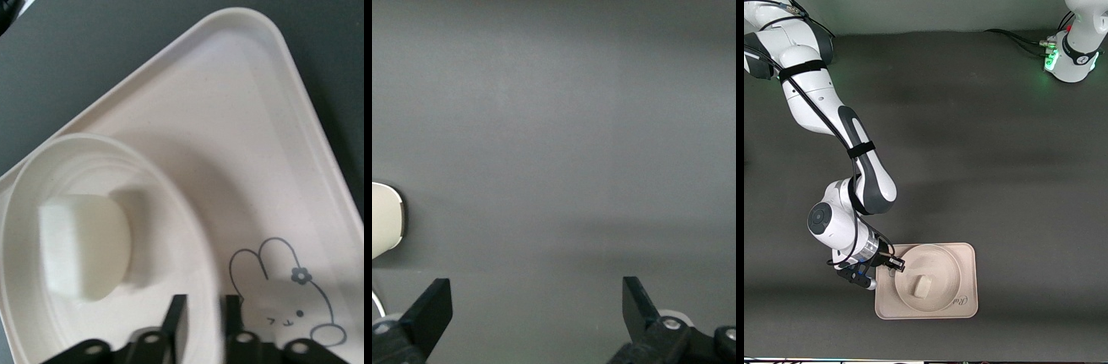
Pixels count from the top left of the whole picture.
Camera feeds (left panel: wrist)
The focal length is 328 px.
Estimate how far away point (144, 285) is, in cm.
21.3
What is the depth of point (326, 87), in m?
0.162
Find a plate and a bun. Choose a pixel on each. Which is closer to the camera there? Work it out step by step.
Plate: at (168, 254), depth ≈ 20.4 cm
Bun: at (83, 245), depth ≈ 18.1 cm
Depths: 18.1 < 20.4
Closer to the camera: bun
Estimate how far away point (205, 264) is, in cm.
19.3
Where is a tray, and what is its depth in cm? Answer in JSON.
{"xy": [284, 161], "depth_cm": 17.0}
